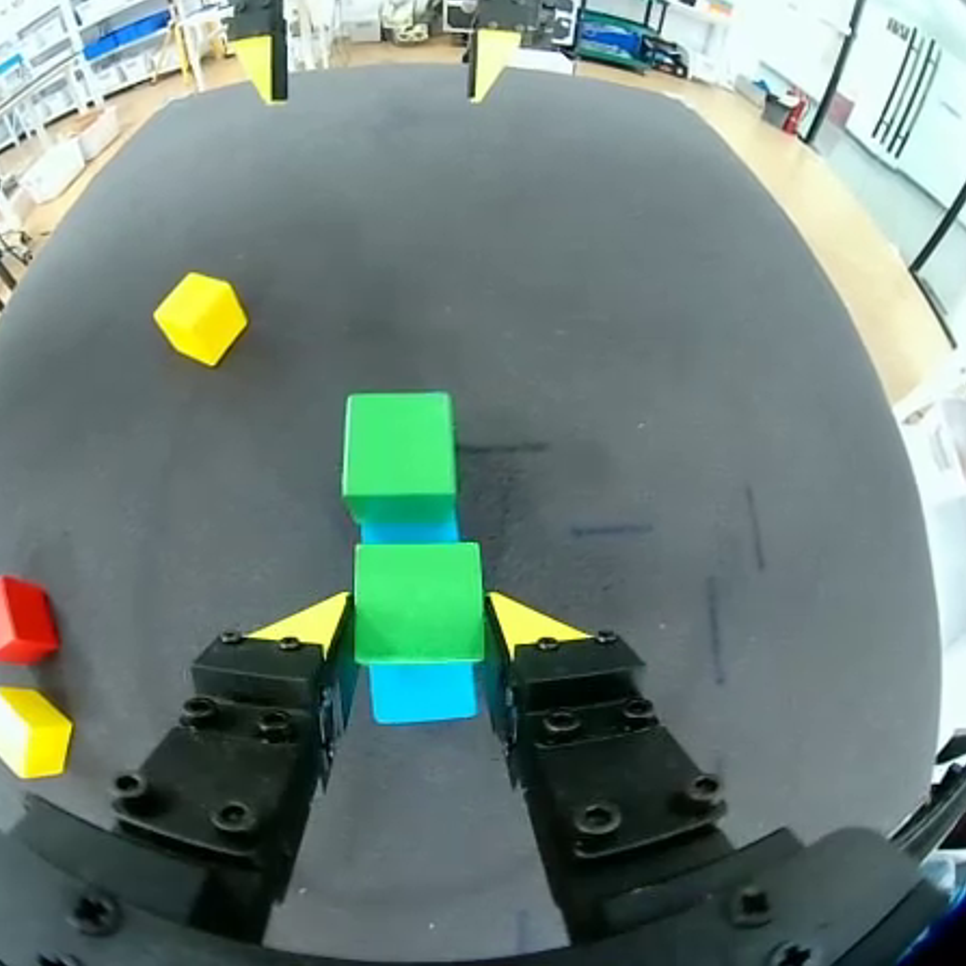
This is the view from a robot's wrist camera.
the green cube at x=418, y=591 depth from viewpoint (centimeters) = 10
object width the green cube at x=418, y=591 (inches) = 1
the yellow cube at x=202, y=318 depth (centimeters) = 18
